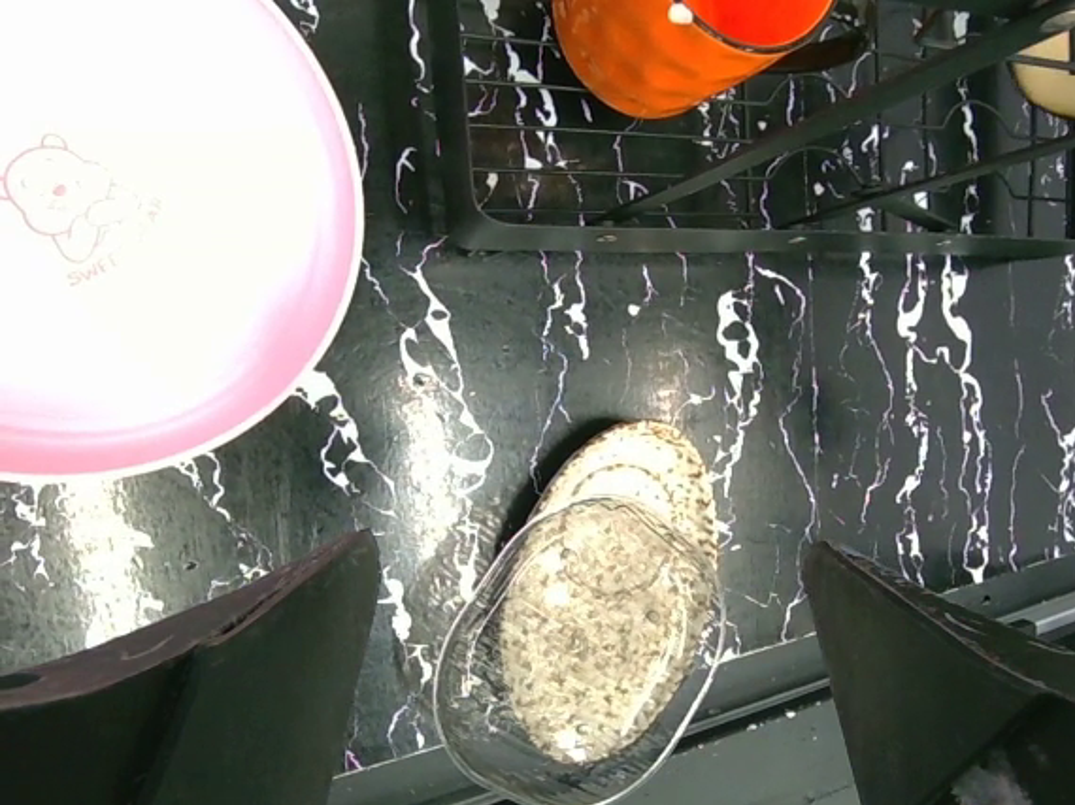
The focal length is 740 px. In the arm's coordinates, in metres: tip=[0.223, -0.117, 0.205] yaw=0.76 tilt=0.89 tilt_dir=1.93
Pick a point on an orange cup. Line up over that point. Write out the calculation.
Orange cup: at (647, 57)
Where the gripper would land: (406, 472)
Error right in the image ≈ 0.072 m
Error up in the image ≈ 0.160 m
Image right, in the arm's axes = (cos(yaw), sin(yaw)) = (cos(0.76), sin(0.76)) = (0.725, 0.689)
Image up, in the arm's axes = (-sin(yaw), cos(yaw)) = (-0.689, 0.725)
Move = error right · image right + error up · image up = 0.072 · (0.725, 0.689) + 0.160 · (-0.689, 0.725) = (-0.058, 0.166) m
New position = tip + move = (0.223, -0.117) + (-0.058, 0.166) = (0.165, 0.049) m
Distance to move = √((-0.058)² + 0.166²) = 0.176 m
Lined up already (within 0.02 m)? 0.176 ≥ 0.02, so no
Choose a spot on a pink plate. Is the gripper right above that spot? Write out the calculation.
Pink plate: at (181, 225)
Where the gripper would land: (406, 472)
Error right in the image ≈ -0.085 m
Error up in the image ≈ 0.096 m
Image right, in the arm's axes = (cos(yaw), sin(yaw)) = (cos(0.76), sin(0.76)) = (0.725, 0.689)
Image up, in the arm's axes = (-sin(yaw), cos(yaw)) = (-0.689, 0.725)
Move = error right · image right + error up · image up = -0.085 · (0.725, 0.689) + 0.096 · (-0.689, 0.725) = (-0.128, 0.011) m
New position = tip + move = (0.223, -0.117) + (-0.128, 0.011) = (0.095, -0.106) m
Distance to move = √((-0.128)² + 0.011²) = 0.128 m
Lined up (within 0.02 m)? 0.128 ≥ 0.02, so no
